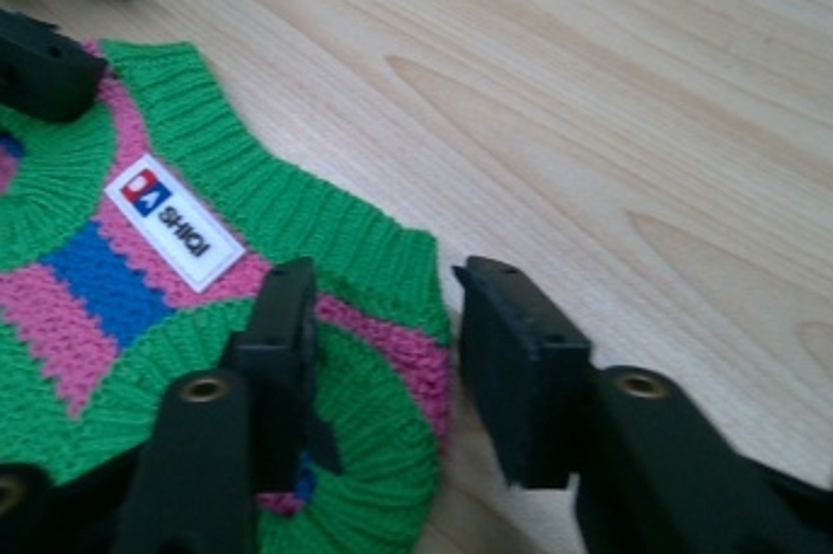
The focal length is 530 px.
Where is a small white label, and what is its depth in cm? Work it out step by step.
Position in the image: (185, 233)
Opposite edges: (150, 244), (196, 200)
Apparent span = √((196 − 150)² + (244 − 200)²) = 64 px
Real span ≈ 1.3 cm
Depth = focal length × real span / apparent span = 530 × 1.3 / 64 = 10.8 cm
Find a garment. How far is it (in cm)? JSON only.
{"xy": [23, 322], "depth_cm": 10.0}
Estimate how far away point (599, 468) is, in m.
0.063
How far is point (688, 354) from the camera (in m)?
0.107
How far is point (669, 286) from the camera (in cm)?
11.4
